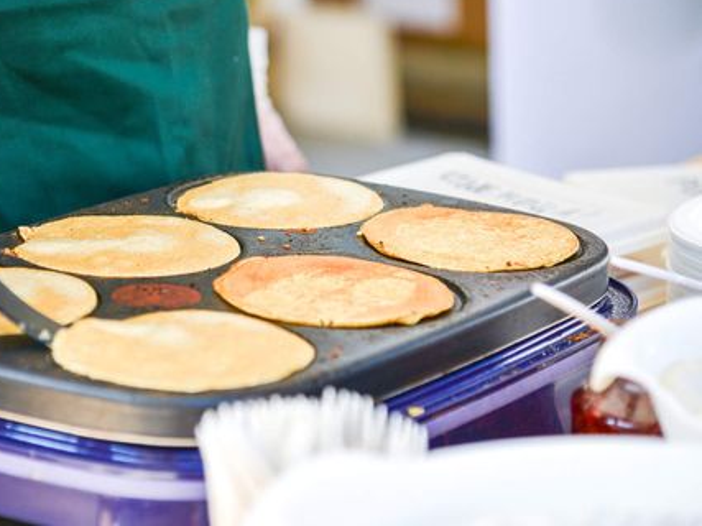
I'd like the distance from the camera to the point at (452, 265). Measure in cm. Depth: 115 cm.
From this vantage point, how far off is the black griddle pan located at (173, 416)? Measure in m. Looks like 0.96 m.
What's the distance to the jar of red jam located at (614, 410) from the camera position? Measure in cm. The jar of red jam located at (614, 410) sits about 97 cm away.
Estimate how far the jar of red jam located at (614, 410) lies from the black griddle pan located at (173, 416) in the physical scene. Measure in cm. Roughly 21 cm.
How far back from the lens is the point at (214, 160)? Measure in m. About 1.49 m.
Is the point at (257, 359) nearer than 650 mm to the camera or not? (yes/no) no
